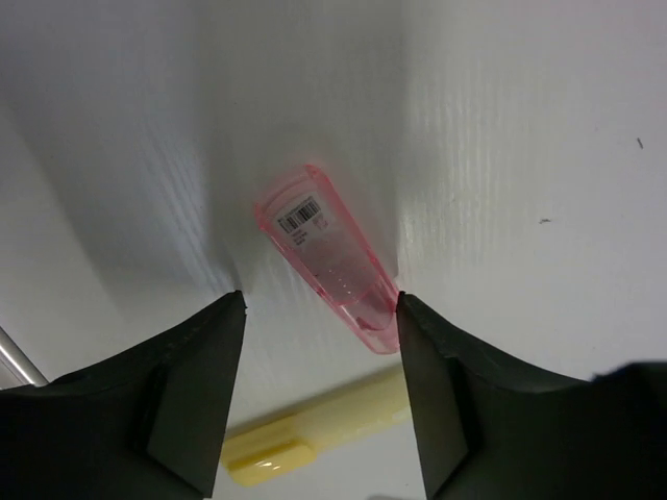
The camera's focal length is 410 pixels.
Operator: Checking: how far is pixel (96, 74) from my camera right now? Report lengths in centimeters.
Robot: About 11.1 centimeters
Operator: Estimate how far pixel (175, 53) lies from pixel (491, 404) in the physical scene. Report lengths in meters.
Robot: About 0.114 meters
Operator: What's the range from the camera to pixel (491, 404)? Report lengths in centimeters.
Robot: About 6.1 centimeters
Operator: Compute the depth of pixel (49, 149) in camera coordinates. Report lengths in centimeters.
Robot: About 11.9 centimeters
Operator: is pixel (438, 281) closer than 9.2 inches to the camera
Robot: Yes
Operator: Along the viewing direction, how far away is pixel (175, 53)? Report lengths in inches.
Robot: About 4.4 inches
